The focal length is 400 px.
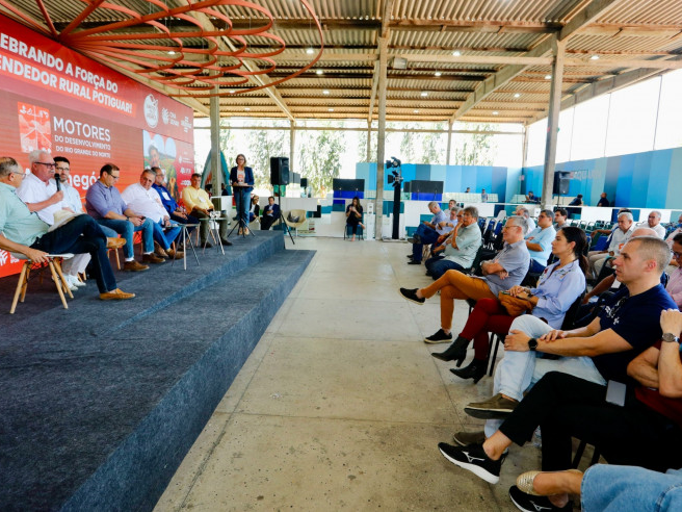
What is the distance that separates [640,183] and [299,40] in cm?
1076

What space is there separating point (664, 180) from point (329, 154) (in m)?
13.2

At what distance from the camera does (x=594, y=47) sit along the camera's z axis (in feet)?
32.2

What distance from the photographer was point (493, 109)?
1634 cm

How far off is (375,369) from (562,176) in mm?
11479

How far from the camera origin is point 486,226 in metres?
8.14

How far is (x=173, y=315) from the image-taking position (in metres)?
2.92

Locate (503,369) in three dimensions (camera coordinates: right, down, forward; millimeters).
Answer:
(793, 556, 1959)

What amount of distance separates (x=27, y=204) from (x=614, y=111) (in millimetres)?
16426

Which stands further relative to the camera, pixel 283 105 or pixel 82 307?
pixel 283 105

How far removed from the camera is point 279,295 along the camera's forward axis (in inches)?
169

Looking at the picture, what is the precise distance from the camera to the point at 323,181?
20.2 m

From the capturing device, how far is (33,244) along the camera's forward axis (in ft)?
9.65

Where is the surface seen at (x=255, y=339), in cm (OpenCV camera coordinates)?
(-71, 69, 327)

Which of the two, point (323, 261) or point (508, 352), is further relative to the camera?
point (323, 261)

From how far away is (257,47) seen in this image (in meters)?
9.88

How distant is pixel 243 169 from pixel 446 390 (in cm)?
531

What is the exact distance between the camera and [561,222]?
587 centimetres

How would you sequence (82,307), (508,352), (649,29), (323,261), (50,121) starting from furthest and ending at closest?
(649,29) → (323,261) → (50,121) → (82,307) → (508,352)

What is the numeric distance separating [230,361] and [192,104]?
1479 centimetres

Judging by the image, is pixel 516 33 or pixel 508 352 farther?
pixel 516 33

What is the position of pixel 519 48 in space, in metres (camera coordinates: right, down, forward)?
(4.48, -5.21, 10.09)

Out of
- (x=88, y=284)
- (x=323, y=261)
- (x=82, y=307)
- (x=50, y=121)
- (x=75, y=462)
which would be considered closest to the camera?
(x=75, y=462)
